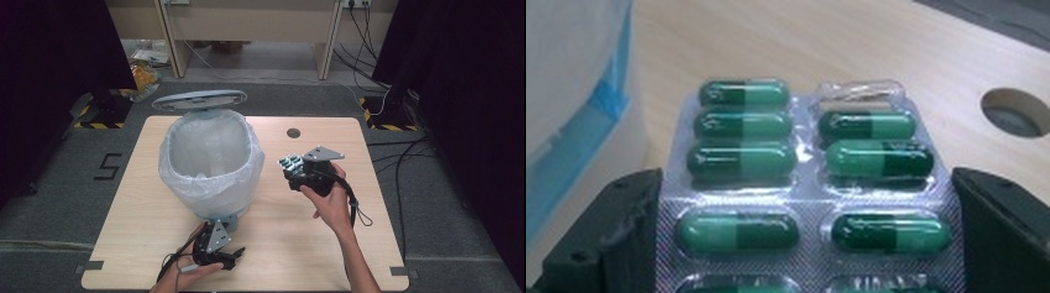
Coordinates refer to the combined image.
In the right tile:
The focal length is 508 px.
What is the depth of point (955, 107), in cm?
35.0
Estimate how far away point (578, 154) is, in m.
0.20
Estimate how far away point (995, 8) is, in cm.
139.1
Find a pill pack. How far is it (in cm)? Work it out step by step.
Location: (808, 264)
Edge pixels: (657, 261), (962, 261)
Apparent size = 962 - 657 = 305 px
Real size ≈ 5.3 cm
Depth = focal length · real size / apparent size = 508 · 5.3 / 305 = 8.8 cm
